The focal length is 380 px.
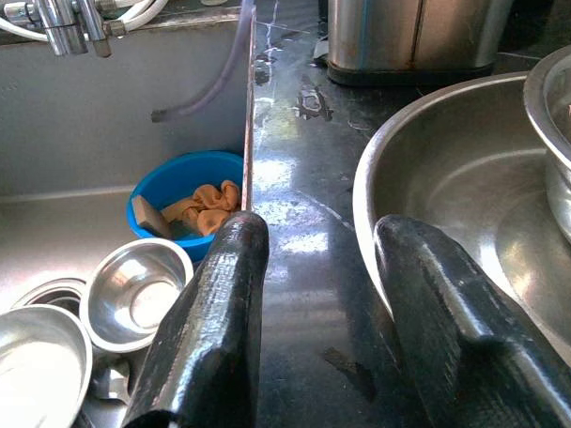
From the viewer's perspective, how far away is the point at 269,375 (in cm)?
12.0

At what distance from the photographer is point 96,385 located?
1.167 ft

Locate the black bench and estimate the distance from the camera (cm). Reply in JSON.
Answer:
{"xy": [299, 163], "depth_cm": 19.4}

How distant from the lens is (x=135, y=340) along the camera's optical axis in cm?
37.5

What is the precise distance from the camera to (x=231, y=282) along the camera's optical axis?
6.7 cm

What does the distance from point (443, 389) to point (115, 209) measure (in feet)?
1.743

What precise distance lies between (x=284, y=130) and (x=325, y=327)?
0.126 m

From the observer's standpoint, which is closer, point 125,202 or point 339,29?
point 339,29

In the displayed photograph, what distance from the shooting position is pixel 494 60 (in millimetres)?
238

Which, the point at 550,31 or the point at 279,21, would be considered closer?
the point at 550,31

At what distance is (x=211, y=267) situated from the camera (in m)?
0.071

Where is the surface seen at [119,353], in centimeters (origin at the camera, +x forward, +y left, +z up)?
(37.2, 16.6, -13.9)

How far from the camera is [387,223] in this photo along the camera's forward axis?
0.096m

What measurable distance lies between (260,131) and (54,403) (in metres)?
0.326

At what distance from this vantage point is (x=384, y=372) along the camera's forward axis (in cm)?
11.7

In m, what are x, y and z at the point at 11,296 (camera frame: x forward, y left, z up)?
(0.442, 0.328, -0.098)

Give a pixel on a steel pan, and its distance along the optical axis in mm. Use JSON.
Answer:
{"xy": [429, 183], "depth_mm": 178}

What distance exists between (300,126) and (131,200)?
12.20 inches

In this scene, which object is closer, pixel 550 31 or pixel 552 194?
pixel 552 194
